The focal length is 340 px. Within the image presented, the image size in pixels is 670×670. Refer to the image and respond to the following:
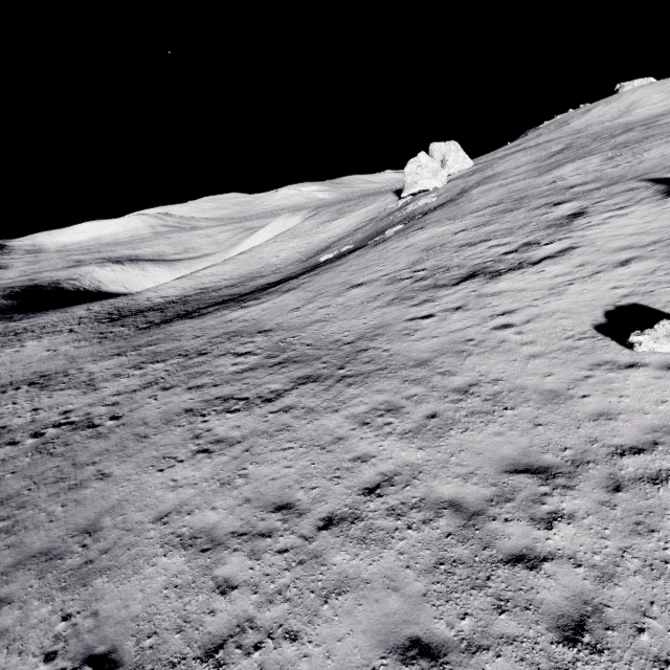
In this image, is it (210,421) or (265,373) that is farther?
(265,373)

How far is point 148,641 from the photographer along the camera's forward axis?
639 cm

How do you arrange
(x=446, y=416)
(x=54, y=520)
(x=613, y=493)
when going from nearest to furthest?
1. (x=613, y=493)
2. (x=446, y=416)
3. (x=54, y=520)

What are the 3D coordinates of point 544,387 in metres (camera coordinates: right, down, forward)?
(5.74, 1.44, 9.16)

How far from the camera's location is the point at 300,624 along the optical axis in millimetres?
5918

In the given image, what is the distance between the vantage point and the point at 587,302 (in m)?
11.8

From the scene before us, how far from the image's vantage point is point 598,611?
4973mm

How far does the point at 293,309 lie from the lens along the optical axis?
2234cm

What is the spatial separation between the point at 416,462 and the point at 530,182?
3020 cm

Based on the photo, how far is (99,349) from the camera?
29391 millimetres

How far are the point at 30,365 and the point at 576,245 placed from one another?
4141cm

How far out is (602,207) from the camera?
60.1 ft

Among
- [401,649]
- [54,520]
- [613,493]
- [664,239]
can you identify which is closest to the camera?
[401,649]

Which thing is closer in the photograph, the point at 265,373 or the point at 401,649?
the point at 401,649

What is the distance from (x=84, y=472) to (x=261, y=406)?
6621mm

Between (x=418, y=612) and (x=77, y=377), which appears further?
(x=77, y=377)

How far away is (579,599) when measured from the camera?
516 centimetres

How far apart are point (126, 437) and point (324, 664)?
38.5ft

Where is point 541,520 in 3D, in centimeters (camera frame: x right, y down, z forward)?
(389, 349, 630)

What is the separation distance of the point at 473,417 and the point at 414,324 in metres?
6.27

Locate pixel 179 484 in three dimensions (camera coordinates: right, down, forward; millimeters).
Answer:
(-4699, 4509, 10125)

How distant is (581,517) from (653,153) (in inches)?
1192

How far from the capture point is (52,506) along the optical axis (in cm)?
1074
